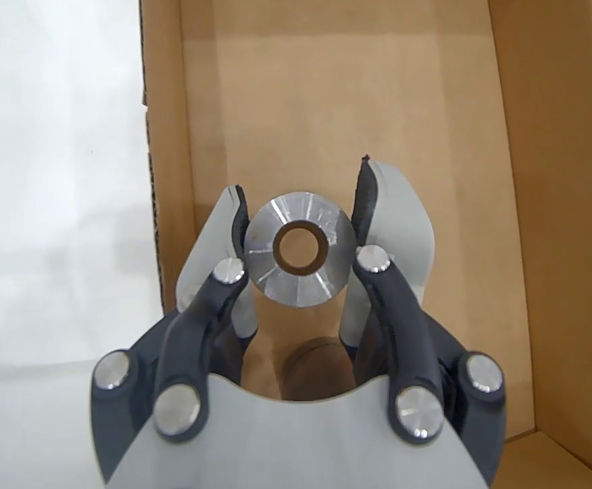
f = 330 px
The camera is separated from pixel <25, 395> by 18.2cm.
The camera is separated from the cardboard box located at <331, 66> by 17.6cm.
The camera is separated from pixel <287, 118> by 17.7cm.
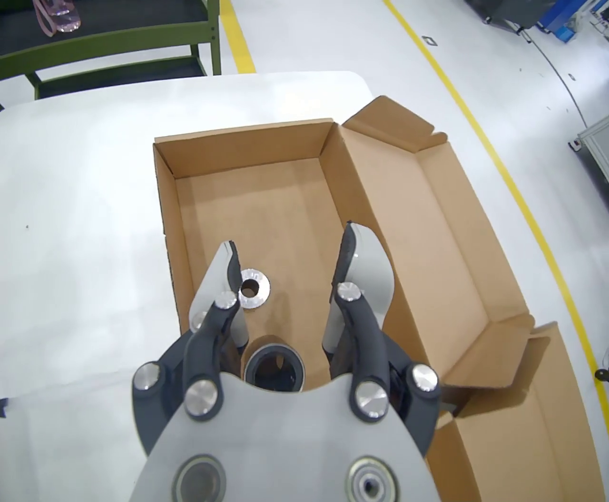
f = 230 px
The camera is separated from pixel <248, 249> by 28.0cm.
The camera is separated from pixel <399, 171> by 32.8cm.
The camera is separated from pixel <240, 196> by 29.9cm.
